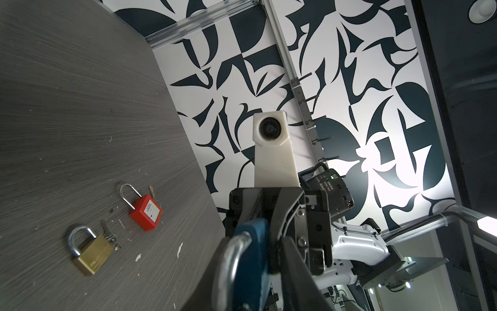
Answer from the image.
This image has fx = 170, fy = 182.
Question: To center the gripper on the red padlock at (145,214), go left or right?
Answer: left

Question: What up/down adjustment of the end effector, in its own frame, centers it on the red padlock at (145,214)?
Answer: 13.8 cm down

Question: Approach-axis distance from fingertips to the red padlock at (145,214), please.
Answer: 15.8 cm

